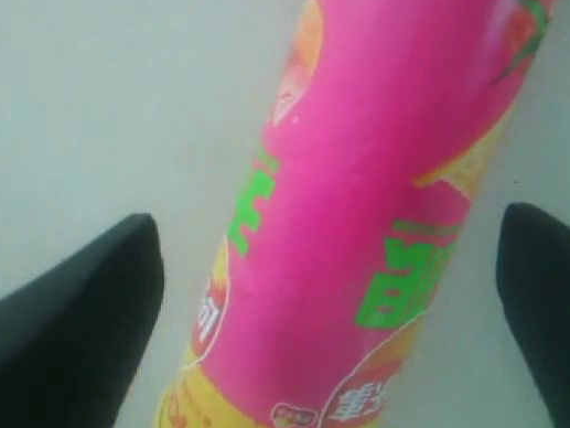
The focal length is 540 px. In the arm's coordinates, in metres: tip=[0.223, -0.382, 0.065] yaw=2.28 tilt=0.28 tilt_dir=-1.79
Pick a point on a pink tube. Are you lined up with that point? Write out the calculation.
Pink tube: at (396, 128)
Going straight down, the gripper lands at: (335, 289)
Offset right in the picture ≈ 0.013 m
Offset up in the picture ≈ 0.037 m
Picture right, in the arm's axes = (cos(yaw), sin(yaw)) = (cos(2.28), sin(2.28)) = (-0.651, 0.759)
Picture up, in the arm's axes = (-sin(yaw), cos(yaw)) = (-0.759, -0.651)
Move = offset right × picture right + offset up × picture up = 0.013 × (-0.651, 0.759) + 0.037 × (-0.759, -0.651) = (-0.037, -0.014) m
Target = tip + move = (0.223, -0.382) + (-0.037, -0.014) = (0.186, -0.396) m
Distance to move = √((-0.037)² + (-0.014)²) = 0.040 m
Lined up (within 0.02 m)? 0.040 ≥ 0.02, so no
